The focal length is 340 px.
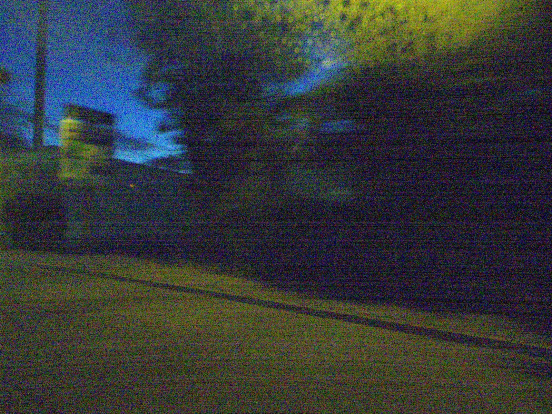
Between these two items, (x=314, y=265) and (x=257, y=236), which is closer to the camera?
(x=314, y=265)

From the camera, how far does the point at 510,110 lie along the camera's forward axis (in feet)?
16.4

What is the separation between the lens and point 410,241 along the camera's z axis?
611cm

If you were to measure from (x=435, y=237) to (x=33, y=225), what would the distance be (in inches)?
597

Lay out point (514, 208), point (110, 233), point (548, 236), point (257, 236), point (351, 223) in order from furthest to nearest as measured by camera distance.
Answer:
point (110, 233) → point (257, 236) → point (351, 223) → point (514, 208) → point (548, 236)

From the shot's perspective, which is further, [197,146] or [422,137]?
[197,146]

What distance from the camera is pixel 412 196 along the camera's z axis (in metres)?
6.07

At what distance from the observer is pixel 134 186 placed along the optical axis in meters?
19.1

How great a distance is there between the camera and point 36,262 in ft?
32.5

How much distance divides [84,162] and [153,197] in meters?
7.70

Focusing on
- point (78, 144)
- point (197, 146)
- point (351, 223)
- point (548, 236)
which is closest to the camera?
point (548, 236)

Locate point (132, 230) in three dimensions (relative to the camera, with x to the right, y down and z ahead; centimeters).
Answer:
(-822, 132, 1896)

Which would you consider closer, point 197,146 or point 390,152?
point 390,152

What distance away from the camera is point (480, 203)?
216 inches

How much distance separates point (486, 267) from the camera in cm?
528

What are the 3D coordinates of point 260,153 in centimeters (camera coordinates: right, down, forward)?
(-42, -140, 926)

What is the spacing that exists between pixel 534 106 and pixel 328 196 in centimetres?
491

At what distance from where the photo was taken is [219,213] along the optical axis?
886 centimetres

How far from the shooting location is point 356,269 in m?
6.53

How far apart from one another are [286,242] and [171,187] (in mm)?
15674

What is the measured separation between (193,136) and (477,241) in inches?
319

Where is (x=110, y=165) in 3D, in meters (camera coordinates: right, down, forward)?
(-6.76, -1.63, 13.51)

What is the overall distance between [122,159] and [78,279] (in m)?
11.9
